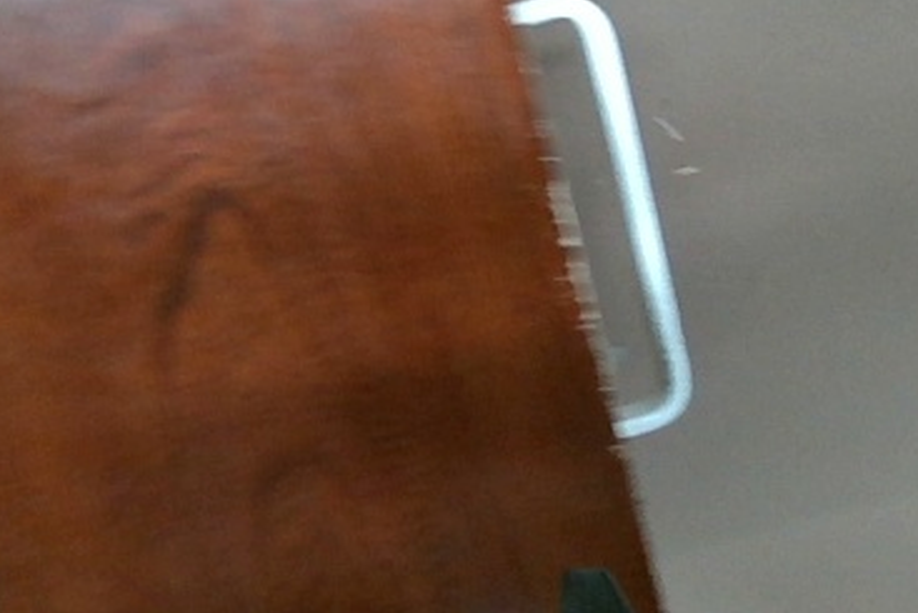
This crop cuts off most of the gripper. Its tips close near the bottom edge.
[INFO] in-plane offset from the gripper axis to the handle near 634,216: right 0.163 metres and up 0.037 metres
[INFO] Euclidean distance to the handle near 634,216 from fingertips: 0.380 metres
